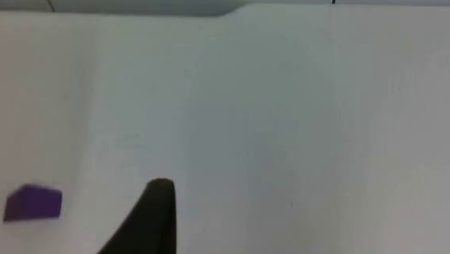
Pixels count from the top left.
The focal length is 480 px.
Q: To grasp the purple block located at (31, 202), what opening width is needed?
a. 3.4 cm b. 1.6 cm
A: a
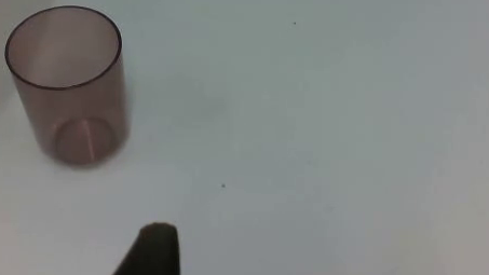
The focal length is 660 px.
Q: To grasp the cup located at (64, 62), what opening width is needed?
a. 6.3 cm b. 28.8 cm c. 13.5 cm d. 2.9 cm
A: a
